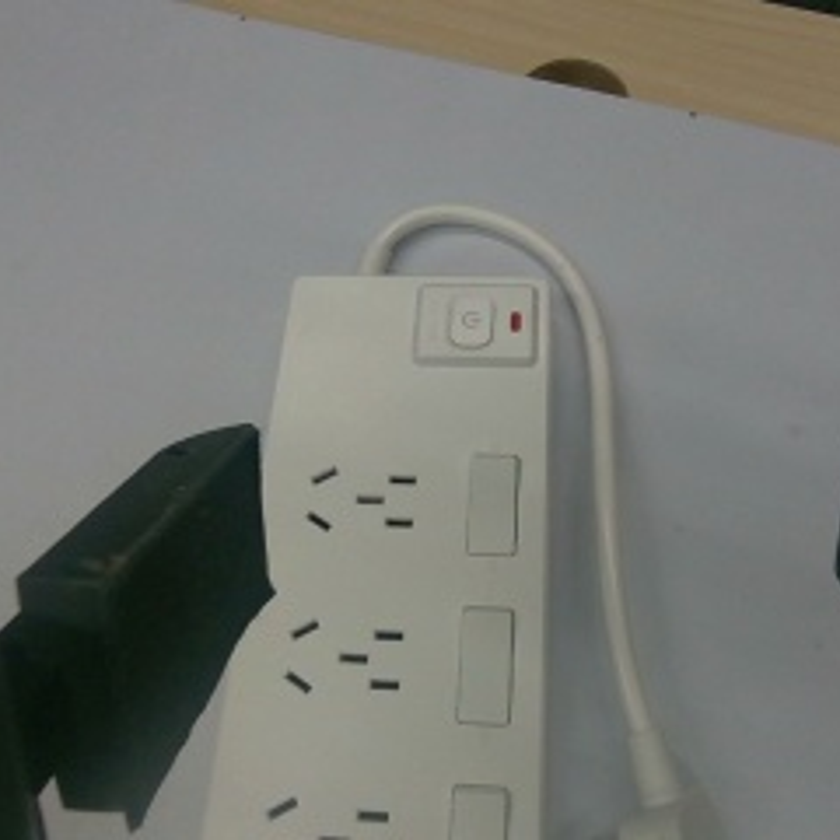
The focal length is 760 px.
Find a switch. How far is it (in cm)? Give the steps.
Position in the image: (484, 635)
Edges: (483, 722), (488, 610)
Size in pixels = √((488 - 483)² + (722 - 610)²) = 112 px
Actual size ≈ 2.8 cm
Distance = focal length · actual size / size in pixels = 760 · 2.8 / 112 = 19.0 cm
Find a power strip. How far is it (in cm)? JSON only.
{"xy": [383, 726], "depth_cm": 19.7}
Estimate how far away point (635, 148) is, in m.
0.295
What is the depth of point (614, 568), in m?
0.212
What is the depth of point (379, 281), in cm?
25.0
